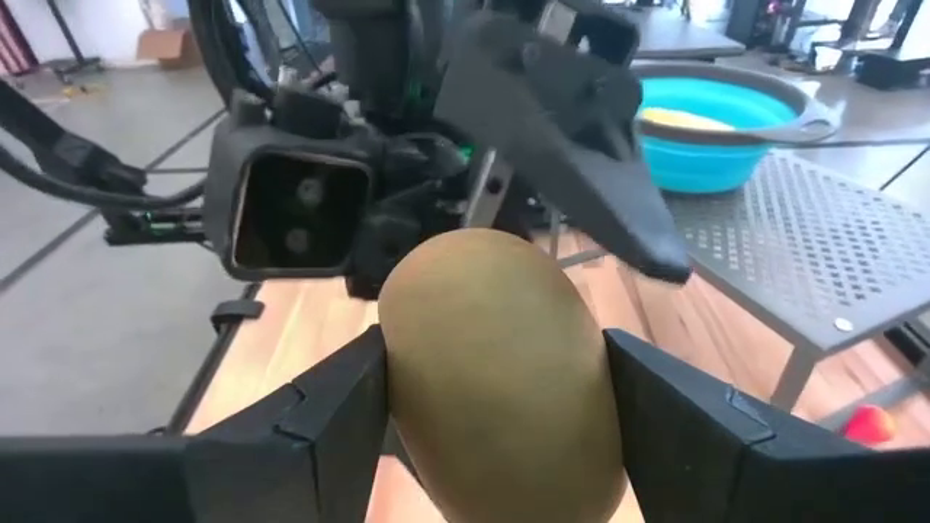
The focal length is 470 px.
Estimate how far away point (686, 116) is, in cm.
47.5
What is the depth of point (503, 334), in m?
0.087
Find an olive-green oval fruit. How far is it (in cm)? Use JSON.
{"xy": [502, 391], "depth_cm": 8.5}
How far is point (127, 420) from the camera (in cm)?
150.3
